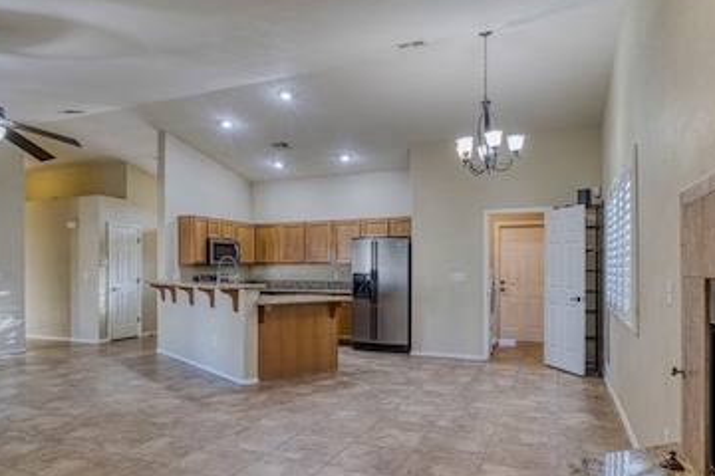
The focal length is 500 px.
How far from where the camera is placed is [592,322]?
20.6 ft

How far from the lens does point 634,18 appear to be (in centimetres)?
365

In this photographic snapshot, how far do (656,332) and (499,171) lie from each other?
4178 mm

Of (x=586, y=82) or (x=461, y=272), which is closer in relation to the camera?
(x=586, y=82)

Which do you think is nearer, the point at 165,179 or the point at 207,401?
the point at 207,401

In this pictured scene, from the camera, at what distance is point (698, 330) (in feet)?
6.52

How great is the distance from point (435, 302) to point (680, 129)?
4.91 meters

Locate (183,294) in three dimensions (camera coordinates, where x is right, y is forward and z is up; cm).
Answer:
(-235, 648, -78)

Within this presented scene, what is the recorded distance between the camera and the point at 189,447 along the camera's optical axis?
3.38 m

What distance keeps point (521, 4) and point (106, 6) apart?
279 centimetres

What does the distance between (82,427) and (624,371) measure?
4378 mm

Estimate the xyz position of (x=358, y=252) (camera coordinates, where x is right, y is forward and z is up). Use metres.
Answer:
(-0.02, 7.63, -0.26)

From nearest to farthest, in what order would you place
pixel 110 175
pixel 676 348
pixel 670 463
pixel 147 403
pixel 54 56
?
pixel 670 463
pixel 676 348
pixel 54 56
pixel 147 403
pixel 110 175

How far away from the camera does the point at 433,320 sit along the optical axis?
23.4ft

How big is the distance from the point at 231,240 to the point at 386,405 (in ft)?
15.1

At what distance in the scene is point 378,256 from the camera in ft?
24.5

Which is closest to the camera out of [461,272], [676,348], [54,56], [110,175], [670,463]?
[670,463]

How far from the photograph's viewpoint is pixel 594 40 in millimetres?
4657

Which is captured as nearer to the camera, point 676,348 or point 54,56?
point 676,348

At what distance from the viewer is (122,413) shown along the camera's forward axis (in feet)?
13.6

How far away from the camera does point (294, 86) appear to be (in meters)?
5.71

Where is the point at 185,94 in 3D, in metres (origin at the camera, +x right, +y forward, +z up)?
(-1.74, 4.99, 1.42)

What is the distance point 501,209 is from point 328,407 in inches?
149
